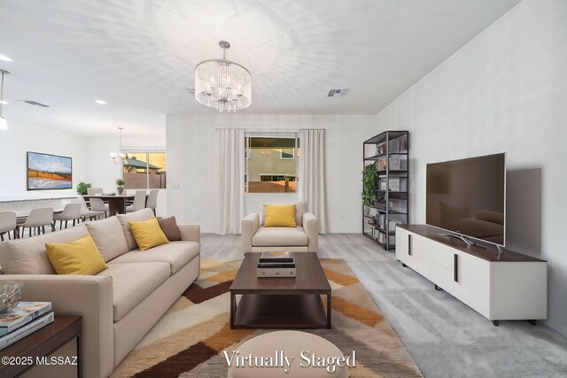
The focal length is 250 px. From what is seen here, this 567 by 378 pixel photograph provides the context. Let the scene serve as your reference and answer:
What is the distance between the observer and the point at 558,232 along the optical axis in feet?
6.29

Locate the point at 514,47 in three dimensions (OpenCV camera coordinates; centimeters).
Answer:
(211, -130, 227)

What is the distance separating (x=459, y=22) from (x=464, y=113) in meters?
0.96

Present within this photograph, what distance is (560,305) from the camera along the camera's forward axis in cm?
190

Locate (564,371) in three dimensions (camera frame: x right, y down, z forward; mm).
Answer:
(1724, 1118, 1519)

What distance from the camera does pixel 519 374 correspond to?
148 cm

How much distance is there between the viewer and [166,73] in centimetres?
357

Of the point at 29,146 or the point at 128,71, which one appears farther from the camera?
the point at 29,146

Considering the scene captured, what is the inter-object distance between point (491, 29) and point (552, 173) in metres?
1.58

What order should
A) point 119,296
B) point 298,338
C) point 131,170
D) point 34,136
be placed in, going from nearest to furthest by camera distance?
point 298,338, point 119,296, point 34,136, point 131,170

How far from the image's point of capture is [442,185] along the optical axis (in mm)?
2885

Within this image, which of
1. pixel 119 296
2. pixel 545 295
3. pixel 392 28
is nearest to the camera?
pixel 119 296

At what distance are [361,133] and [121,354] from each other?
215 inches

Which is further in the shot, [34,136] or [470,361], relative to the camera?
[34,136]

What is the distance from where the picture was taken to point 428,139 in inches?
142

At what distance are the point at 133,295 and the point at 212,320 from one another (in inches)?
26.2

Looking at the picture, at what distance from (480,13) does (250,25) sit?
221 cm

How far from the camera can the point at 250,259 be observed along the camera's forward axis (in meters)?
2.53

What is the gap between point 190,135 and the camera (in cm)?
562

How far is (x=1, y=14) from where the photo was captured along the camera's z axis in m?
2.37

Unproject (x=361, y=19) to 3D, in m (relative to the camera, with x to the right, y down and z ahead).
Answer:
(0.76, -1.65, 2.40)

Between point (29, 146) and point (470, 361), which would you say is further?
point (29, 146)

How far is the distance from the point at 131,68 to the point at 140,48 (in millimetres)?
665
